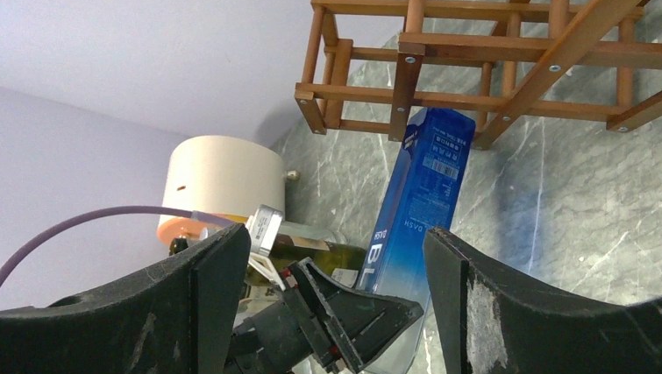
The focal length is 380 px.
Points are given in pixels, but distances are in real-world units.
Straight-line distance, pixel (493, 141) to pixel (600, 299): 0.191 metres.
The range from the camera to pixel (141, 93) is 0.829 metres.
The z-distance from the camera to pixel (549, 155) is 0.404 metres.
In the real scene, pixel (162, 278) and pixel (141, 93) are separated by 0.850 metres, point to point.
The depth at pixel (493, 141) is 0.426 metres.
